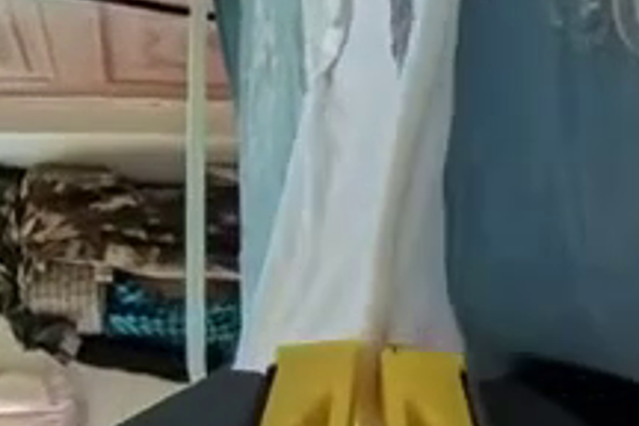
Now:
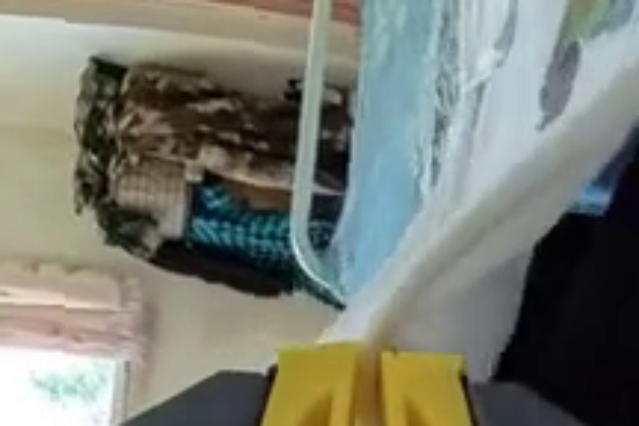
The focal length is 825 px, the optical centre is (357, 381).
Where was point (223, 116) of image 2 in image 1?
[126, 213]
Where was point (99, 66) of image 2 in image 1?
out of view
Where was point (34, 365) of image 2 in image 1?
out of view
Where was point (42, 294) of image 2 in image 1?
out of view
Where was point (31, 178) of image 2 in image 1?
out of view
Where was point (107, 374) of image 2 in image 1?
out of view
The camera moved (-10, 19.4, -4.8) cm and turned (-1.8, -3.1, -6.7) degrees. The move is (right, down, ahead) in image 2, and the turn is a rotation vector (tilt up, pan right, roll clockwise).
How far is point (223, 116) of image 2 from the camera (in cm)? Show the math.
In image 1: (126, 213)
Lens distortion: too large to triangulate
Depth by eye ≈ 293.0 cm
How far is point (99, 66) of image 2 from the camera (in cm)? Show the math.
In image 1: out of view, so can't triangulate
Depth by eye ≈ 301.6 cm
